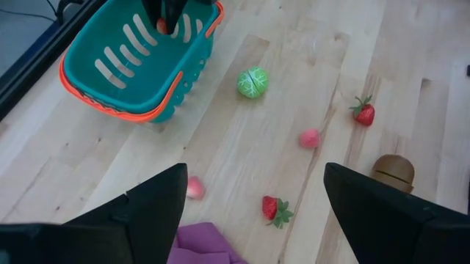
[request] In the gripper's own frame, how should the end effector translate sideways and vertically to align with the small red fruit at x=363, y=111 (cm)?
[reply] The gripper should go 18.8cm right and 3.8cm down.
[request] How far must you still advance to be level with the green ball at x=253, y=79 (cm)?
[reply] 28.6cm more.
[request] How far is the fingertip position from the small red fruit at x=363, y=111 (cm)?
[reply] 33.0cm away.
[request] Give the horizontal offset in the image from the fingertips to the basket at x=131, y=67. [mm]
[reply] About 201mm left.
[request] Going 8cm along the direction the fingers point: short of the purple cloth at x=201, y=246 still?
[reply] Yes
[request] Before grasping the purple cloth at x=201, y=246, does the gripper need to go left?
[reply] Yes
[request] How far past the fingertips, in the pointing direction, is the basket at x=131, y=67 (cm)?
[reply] Approx. 34.3cm.
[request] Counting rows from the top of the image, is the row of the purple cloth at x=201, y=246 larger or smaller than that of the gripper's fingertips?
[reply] The row number is larger for the purple cloth at x=201, y=246.
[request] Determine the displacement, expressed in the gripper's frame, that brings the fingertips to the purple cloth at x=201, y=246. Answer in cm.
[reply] It's 5.6cm left, 18.6cm down and 14.2cm forward.
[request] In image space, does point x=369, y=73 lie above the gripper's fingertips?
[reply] Yes.
